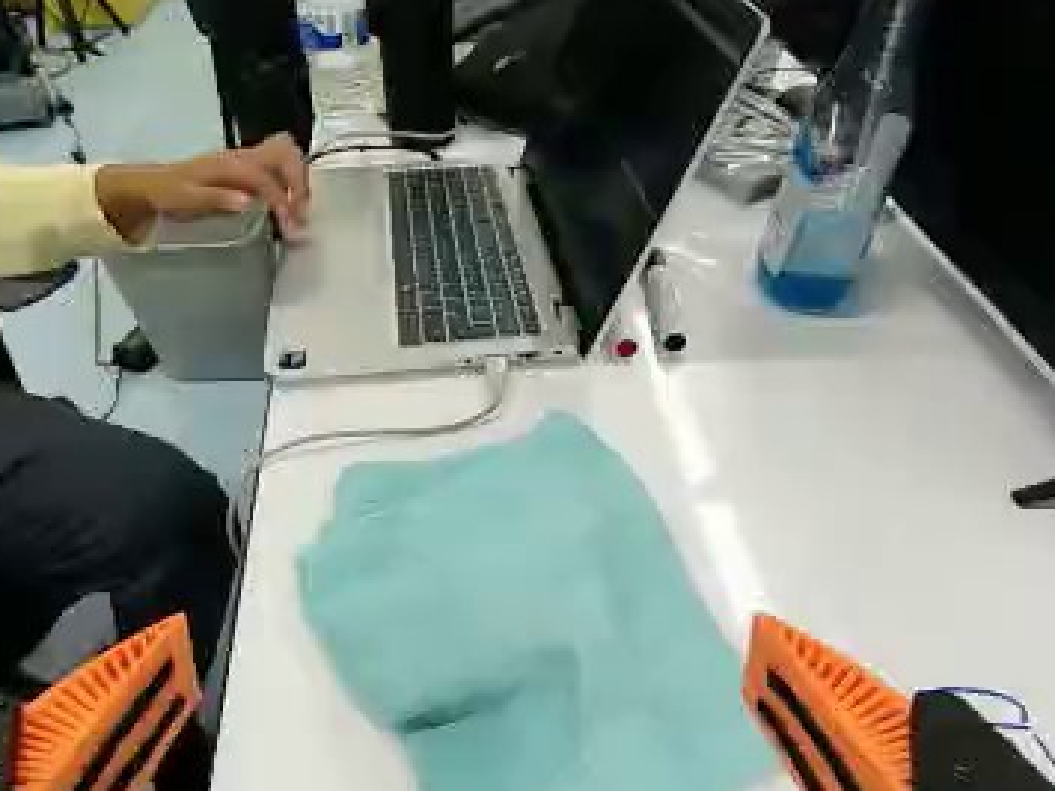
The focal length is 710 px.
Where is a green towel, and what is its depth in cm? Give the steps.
Location: (500, 599)
Edge pixels: (386, 725), (681, 564)
Size in pixels = sqrt((681 - 386)^2 + (725 - 564)^2) = 336 px
Real size ≈ 17.0 cm
Depth = focal length * real size / size in pixels = 710 * 17.0 / 336 = 35.9 cm
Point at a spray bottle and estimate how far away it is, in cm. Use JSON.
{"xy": [857, 129], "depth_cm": 46.5}
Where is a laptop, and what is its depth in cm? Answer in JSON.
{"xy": [426, 263], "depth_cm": 57.9}
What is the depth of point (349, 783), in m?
0.316
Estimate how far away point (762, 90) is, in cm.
78.1
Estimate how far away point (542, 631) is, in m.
0.324
